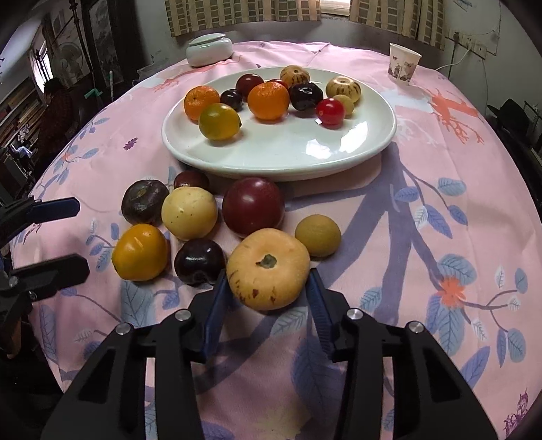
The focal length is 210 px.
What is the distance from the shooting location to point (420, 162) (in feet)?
0.579

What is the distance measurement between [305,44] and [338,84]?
48.1cm

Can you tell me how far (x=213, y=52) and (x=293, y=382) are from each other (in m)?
0.658

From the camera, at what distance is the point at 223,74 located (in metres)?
0.357

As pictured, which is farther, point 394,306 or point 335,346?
point 394,306

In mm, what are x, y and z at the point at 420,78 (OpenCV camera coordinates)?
(366, -346, 336)

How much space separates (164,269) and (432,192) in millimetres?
231

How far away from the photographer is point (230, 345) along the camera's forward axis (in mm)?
104

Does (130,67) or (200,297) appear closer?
(200,297)

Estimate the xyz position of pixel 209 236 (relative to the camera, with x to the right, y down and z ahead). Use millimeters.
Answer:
(-43, 12, 146)

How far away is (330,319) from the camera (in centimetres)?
7.6

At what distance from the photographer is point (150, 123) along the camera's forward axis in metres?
0.271

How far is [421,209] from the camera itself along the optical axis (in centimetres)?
14.6

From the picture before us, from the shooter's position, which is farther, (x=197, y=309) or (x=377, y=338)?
(x=197, y=309)

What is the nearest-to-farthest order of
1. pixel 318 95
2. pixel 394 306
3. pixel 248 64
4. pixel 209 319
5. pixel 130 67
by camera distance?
pixel 209 319, pixel 394 306, pixel 318 95, pixel 248 64, pixel 130 67

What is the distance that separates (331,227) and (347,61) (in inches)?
19.51

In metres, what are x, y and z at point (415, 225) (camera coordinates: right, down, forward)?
(0.113, 0.004, 0.139)

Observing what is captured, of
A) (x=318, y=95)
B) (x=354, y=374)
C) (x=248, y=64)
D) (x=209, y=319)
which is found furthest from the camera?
(x=248, y=64)

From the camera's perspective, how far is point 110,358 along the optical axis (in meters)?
0.049

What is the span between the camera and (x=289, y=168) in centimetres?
13.1

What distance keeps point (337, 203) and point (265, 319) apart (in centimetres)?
9.8

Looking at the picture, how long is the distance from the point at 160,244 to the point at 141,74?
1.204m

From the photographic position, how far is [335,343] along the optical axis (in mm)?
65
